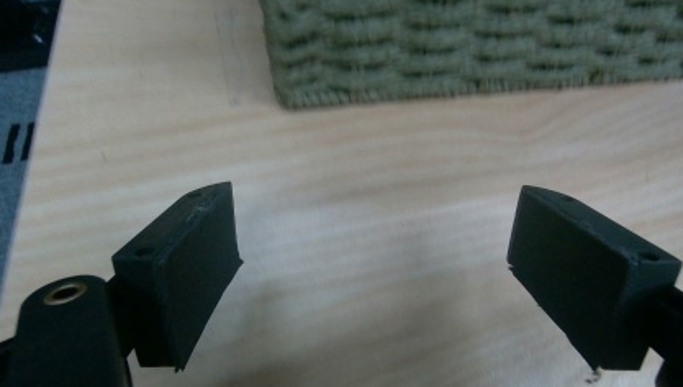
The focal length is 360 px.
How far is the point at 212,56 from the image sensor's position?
16.8cm

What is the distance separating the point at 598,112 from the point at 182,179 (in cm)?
18.0

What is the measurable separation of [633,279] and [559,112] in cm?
11.5

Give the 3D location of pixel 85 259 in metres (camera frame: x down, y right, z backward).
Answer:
(0.022, -0.085, -0.117)

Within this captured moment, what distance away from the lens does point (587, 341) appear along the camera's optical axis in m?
0.07

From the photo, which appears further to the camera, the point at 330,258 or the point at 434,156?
the point at 434,156

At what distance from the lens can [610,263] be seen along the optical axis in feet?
0.22

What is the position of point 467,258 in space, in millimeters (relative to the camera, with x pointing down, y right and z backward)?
(22, 43, -122)

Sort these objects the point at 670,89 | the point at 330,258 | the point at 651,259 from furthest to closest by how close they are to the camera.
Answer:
the point at 670,89, the point at 330,258, the point at 651,259

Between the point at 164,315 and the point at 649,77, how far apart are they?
21.9 centimetres

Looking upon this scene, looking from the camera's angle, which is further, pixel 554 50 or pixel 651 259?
pixel 554 50

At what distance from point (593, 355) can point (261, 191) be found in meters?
0.11

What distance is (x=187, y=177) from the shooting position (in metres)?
0.13

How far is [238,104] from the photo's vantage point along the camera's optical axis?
6.04 inches

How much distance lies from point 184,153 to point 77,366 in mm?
104

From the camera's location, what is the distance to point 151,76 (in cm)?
16.1

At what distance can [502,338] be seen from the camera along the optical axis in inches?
4.31

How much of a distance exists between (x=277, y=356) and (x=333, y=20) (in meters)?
0.11

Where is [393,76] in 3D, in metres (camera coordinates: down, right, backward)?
(-0.048, 0.021, -0.145)

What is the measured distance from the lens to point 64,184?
0.430ft

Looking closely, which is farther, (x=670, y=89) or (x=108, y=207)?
(x=670, y=89)

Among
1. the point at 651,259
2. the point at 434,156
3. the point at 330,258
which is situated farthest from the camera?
the point at 434,156

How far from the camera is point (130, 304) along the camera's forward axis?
0.07m
